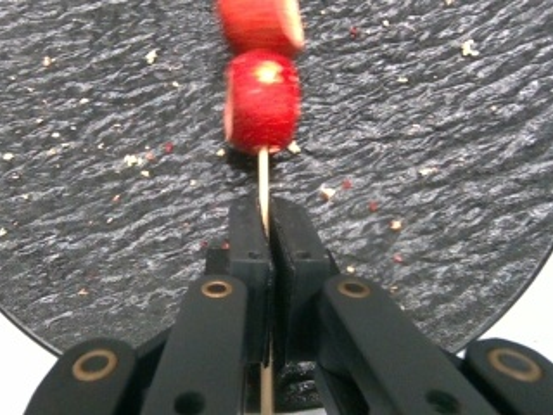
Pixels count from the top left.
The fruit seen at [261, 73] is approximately 0.022 m in width.
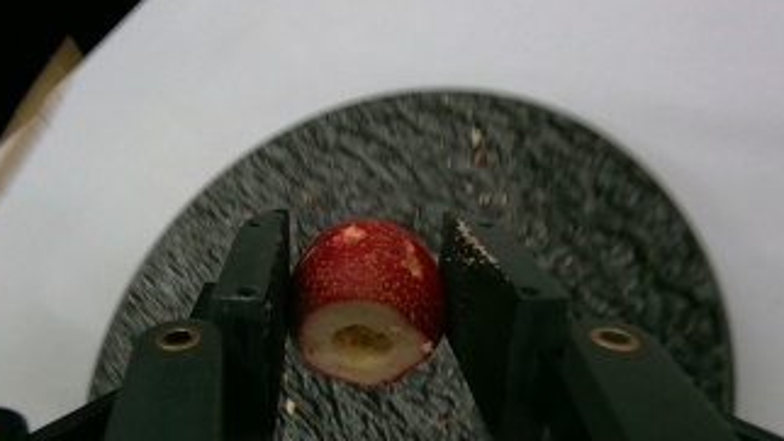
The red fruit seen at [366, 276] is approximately 0.026 m in width.
